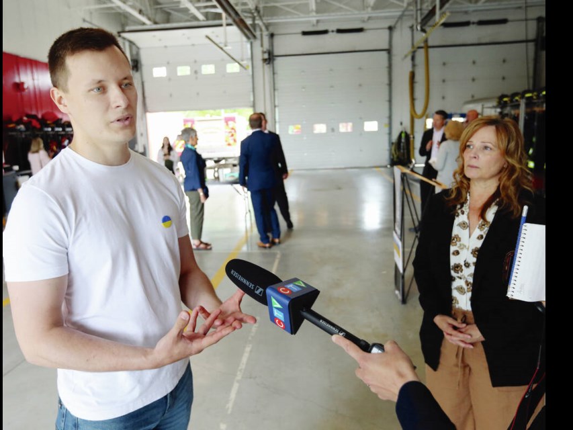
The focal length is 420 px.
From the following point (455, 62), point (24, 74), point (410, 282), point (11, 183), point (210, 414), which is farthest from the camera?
point (455, 62)

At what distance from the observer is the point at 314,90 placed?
17.8 m

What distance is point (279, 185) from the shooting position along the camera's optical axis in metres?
7.34

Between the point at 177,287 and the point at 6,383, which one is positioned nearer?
the point at 177,287

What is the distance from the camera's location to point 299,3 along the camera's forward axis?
15372mm

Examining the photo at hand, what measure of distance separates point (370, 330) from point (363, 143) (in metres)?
14.8

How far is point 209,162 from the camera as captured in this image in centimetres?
1811

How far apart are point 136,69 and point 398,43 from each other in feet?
36.3

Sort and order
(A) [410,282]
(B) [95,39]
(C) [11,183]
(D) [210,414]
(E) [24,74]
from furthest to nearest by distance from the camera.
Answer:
(E) [24,74] → (C) [11,183] → (A) [410,282] → (D) [210,414] → (B) [95,39]

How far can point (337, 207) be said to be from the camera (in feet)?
33.3

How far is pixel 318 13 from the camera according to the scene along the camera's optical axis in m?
17.4

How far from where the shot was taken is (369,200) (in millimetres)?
10801

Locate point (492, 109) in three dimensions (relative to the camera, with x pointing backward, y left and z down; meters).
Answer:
(-14.49, -6.91, -3.56)

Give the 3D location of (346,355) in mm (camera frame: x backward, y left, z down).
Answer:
(-3748, -524, 1231)

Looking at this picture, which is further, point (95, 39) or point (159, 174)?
point (159, 174)

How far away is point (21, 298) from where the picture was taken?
3.68 ft

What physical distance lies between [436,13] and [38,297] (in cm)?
1251

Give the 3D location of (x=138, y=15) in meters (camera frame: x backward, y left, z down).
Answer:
(-14.53, 5.11, -6.89)

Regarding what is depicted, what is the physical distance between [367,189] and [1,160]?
39.3 feet

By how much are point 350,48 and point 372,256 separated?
13.5m

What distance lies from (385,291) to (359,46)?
14757 mm

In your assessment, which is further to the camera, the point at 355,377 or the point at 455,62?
the point at 455,62

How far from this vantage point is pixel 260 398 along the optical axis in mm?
3158
